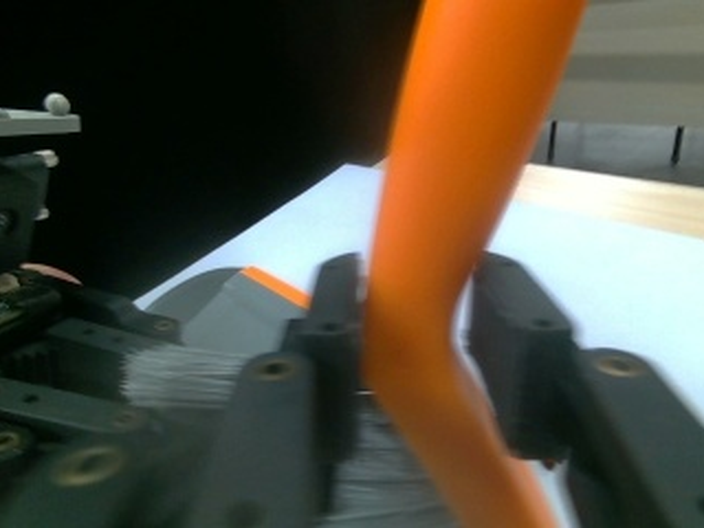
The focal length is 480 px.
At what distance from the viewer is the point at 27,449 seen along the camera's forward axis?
0.08 metres

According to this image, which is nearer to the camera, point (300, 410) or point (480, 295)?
point (300, 410)

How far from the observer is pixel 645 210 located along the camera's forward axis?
0.39 meters

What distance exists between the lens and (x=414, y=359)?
89mm

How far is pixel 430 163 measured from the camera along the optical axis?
0.08m

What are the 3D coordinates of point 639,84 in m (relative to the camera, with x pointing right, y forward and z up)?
(0.750, 1.205, 0.468)

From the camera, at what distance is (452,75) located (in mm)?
74

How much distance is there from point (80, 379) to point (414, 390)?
0.320ft

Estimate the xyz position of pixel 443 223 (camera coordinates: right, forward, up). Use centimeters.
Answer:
(1.6, 8.1, 0.7)

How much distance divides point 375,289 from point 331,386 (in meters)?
0.02

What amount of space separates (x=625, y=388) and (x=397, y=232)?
0.04 m

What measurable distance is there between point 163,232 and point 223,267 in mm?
253

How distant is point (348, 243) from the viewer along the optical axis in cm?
45.0

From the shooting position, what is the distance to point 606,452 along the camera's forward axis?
53 mm

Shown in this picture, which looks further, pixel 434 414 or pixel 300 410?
pixel 434 414

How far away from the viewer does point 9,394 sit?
9.5 cm

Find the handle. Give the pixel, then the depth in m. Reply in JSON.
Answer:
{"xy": [458, 166], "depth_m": 0.078}

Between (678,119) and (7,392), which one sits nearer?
(7,392)
